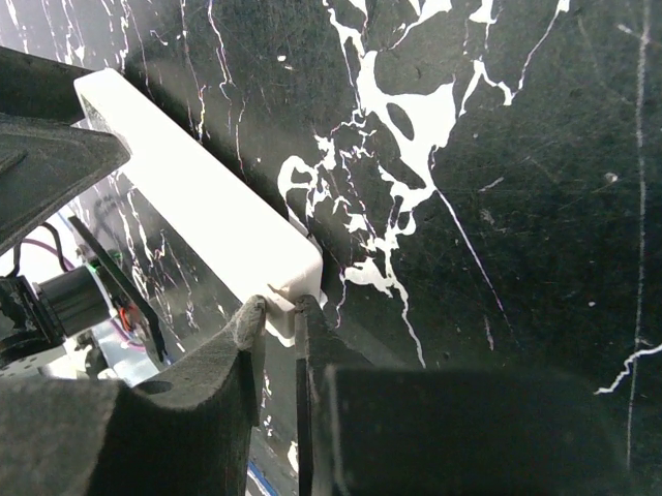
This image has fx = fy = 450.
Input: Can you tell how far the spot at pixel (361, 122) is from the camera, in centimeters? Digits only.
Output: 11.3
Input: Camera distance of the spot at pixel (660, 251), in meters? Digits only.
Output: 0.077
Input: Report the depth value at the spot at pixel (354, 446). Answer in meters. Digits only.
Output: 0.031
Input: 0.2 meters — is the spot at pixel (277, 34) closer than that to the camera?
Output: yes
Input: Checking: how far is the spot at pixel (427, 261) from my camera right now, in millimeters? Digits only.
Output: 116
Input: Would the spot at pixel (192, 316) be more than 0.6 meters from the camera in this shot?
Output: no
